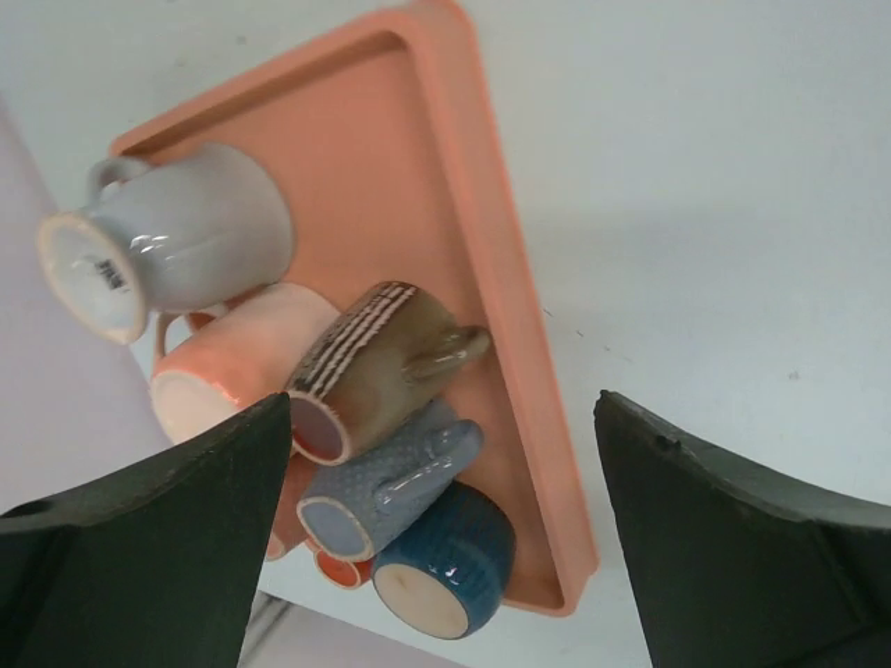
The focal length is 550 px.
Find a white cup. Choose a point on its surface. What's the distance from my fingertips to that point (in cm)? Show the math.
Where the fingertips would meet: pixel (443, 403), depth ≈ 14.9 cm
White cup: pixel (192, 230), depth ≈ 25.5 cm
Forward = object depth − fingertip depth = 25.5 − 14.9 = 10.6 cm
Right of the fingertips ≈ -12.0 cm
Down from the fingertips ≈ -6.9 cm
Straight-line distance = √(forward² + right² + down²) = √(10.6² + (-12.0)² + (-6.9)²) = 17.4 cm
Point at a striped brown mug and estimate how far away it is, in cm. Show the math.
Pixel: (387, 355)
Opposite edges: (334, 323), (412, 412)
Size in pixels = √((412 − 334)² + (412 − 323)²) = 118 px
Real size ≈ 5.6 cm
Depth = focal length × real size ÷ size in pixels = 550 × 5.6 ÷ 118 = 26.1 cm
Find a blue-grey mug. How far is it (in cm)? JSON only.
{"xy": [440, 576], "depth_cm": 29.7}
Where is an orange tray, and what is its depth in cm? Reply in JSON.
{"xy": [369, 124], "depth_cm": 25.6}
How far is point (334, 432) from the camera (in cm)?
23.4
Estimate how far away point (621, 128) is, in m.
0.222
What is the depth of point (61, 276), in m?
0.257
